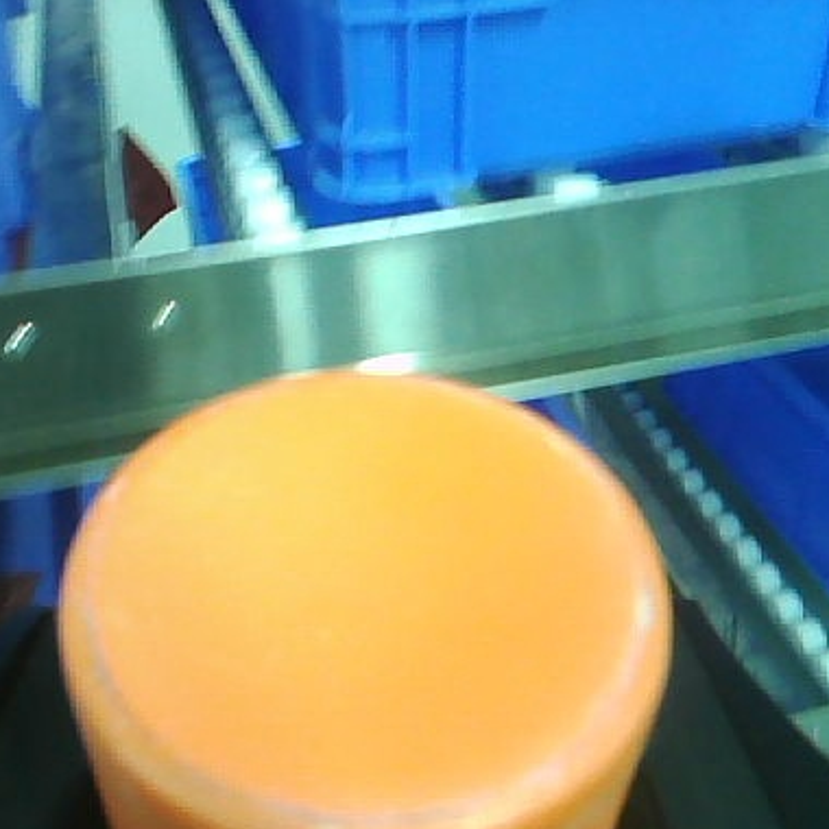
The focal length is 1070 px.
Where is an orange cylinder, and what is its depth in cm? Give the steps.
Pixel: (367, 609)
Endpoints: (62, 654), (670, 654)
Span in pixels = 670 - 62 = 608 px
Actual span ≈ 4.5 cm
Depth = focal length * actual span / span in pixels = 1070 * 4.5 / 608 = 7.9 cm
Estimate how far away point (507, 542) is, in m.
0.08
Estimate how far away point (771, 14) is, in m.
0.51
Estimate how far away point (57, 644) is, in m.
0.10
